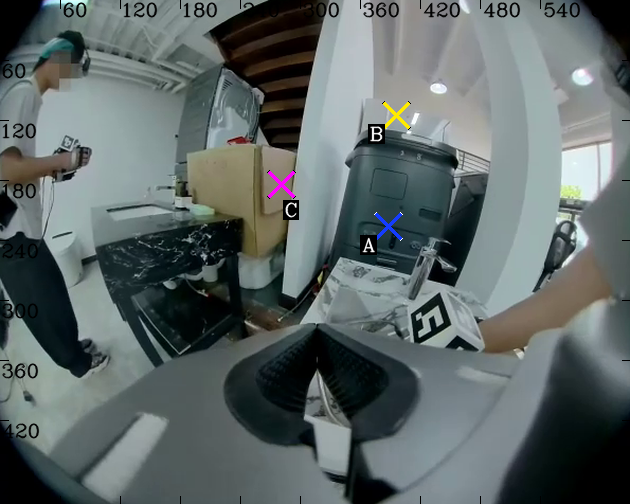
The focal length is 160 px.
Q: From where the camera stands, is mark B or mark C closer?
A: mark C
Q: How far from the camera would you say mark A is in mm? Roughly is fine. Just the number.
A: 709
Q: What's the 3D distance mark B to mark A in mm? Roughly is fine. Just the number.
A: 1610
